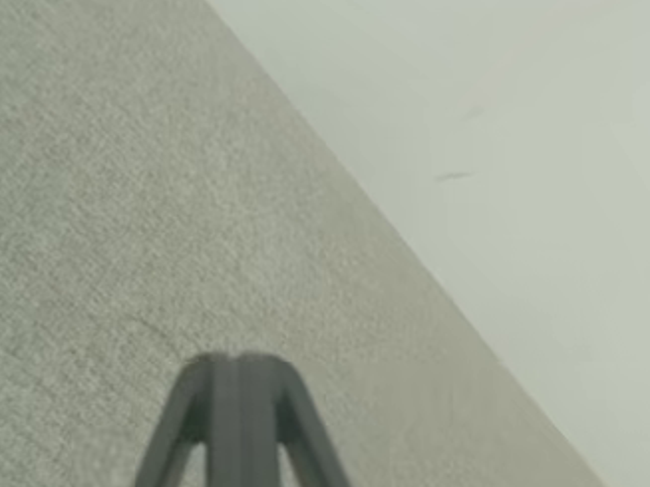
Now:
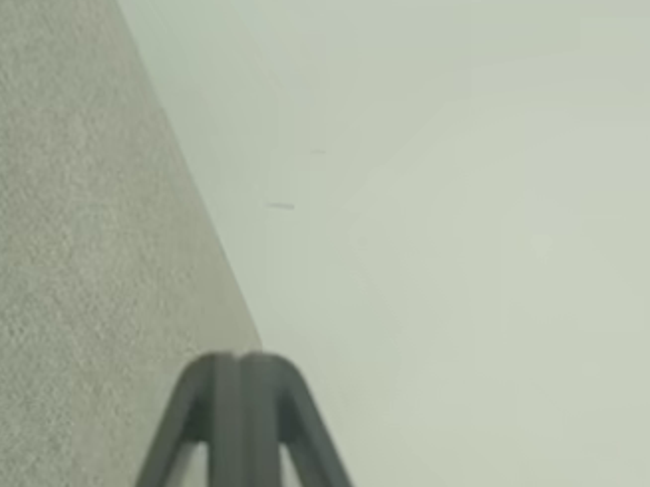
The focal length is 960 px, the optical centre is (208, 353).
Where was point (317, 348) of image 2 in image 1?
[527, 305]
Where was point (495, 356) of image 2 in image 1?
out of view
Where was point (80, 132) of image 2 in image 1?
[220, 152]
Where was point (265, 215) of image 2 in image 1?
[435, 188]
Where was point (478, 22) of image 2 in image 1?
out of view
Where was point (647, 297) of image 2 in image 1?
out of view
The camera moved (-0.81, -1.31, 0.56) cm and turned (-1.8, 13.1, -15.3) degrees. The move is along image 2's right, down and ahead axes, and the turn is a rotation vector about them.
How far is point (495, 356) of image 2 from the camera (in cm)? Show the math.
Same point in image 1: out of view, so can't triangulate
Depth ≈ 72.8 cm
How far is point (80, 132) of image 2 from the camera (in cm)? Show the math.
Same point in image 1: (220, 152)
Lens distortion: small
Without the rotation = (220, 152) rotated by (1.8, -13.1, 15.3) degrees = (58, 98)
Disparity in y = 98 − 132 = -34 px
Pixels from centre = 98 − 353 = -255 px
Depth = (focal length × move down − pixels from centre × move ahead) / disparity = (960 × (-1.31) − (-255) × 0.56) / (-34) = (-1257.6 − (-142.8)) / (-34) = -1114.8 / (-34) = 32.8 cm
